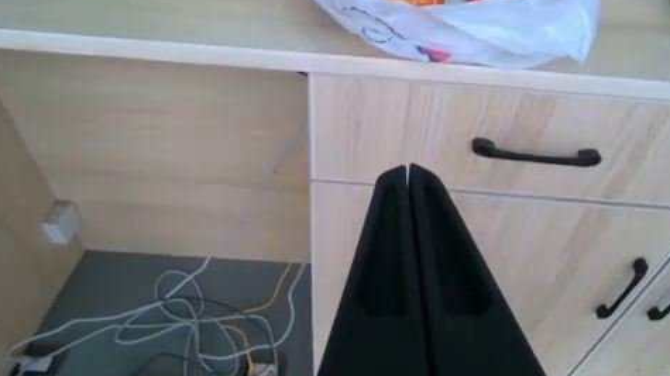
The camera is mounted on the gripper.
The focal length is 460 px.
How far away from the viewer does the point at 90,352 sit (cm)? 123.4
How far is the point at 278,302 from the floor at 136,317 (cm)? 36.8
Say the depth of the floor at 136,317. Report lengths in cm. 129.2
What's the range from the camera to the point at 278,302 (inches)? 51.8
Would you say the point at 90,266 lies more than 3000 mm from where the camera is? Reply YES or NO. NO.
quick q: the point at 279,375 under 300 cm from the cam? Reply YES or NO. YES.
